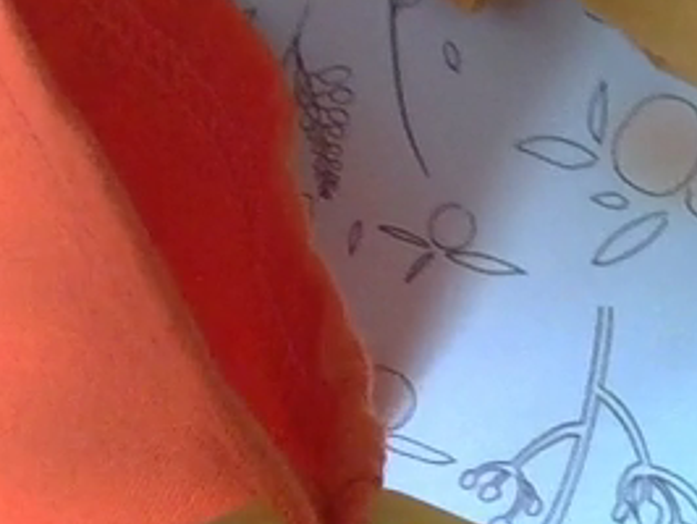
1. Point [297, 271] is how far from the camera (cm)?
14.7 centimeters.
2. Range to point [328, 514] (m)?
0.087 meters from the camera.
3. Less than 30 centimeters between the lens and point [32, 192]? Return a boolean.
true
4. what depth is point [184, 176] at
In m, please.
0.151 meters, roughly.
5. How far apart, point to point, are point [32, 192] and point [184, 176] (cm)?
Best guess: 3.0 centimeters.
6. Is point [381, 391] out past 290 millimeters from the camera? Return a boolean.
false
